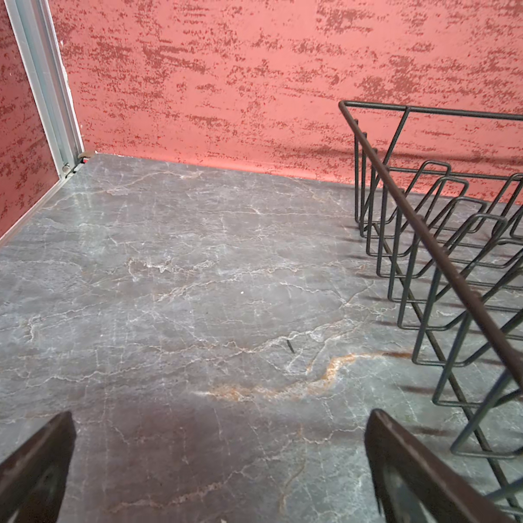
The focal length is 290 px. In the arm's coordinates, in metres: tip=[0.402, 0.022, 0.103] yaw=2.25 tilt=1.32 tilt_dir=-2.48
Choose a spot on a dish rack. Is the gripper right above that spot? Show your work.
Dish rack: pixel (508, 356)
Going straight down, the gripper lands at: (206, 506)
Error right in the picture ≈ 0.096 m
Error up in the picture ≈ 0.015 m
Picture right, in the arm's axes = (cos(yaw), sin(yaw)) = (cos(2.25), sin(2.25)) = (-0.628, 0.778)
Picture up, in the arm's axes = (-sin(yaw), cos(yaw)) = (-0.778, -0.628)
Move = error right · picture right + error up · picture up = 0.096 · (-0.628, 0.778) + 0.015 · (-0.778, -0.628) = (-0.072, 0.065) m
Target = tip + move = (0.402, 0.022) + (-0.072, 0.065) = (0.330, 0.087) m
Distance to move = √((-0.072)² + 0.065²) = 0.097 m
Lined up (within 0.02 m)? 0.097 ≥ 0.02, so no
